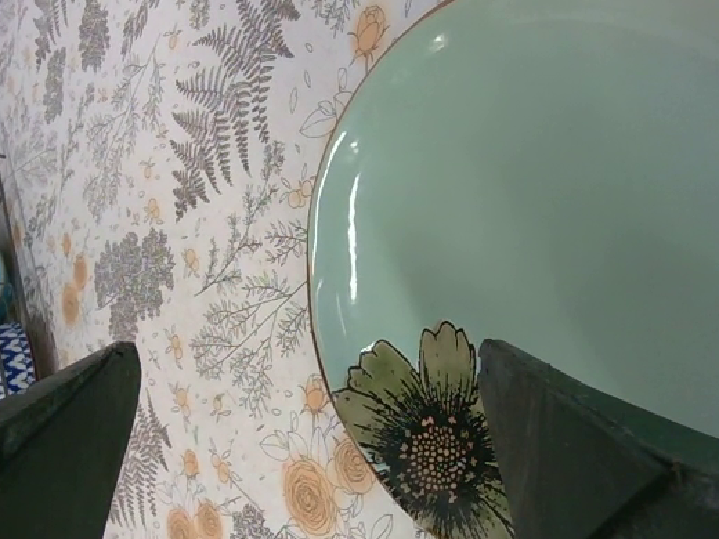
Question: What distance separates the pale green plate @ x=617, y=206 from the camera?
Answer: 20 centimetres.

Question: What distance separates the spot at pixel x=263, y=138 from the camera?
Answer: 32 centimetres.

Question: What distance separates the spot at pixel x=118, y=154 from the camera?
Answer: 44 centimetres.

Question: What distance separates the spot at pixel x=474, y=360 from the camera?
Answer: 23 centimetres.

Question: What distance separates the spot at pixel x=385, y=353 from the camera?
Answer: 25 centimetres.

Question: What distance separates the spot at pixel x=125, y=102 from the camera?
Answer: 43 centimetres.

